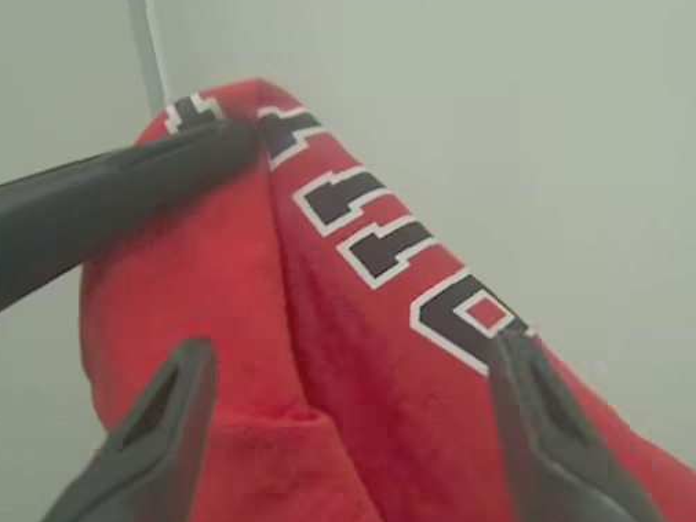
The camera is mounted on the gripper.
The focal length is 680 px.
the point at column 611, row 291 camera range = 56.9 centimeters
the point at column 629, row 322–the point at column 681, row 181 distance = 12.4 centimeters
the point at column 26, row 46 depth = 69.8 centimeters
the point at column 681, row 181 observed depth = 51.8 centimeters
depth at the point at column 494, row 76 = 57.3 centimeters
